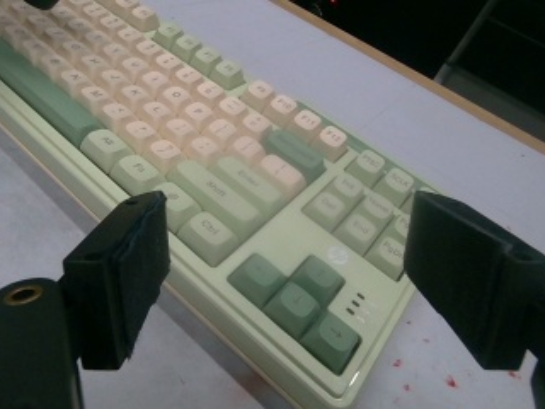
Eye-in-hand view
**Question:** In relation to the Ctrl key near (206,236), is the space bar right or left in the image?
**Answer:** Left

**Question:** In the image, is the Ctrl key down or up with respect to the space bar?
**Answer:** Down

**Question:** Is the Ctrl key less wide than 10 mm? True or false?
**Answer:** False

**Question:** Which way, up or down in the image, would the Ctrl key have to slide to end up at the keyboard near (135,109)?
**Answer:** Up

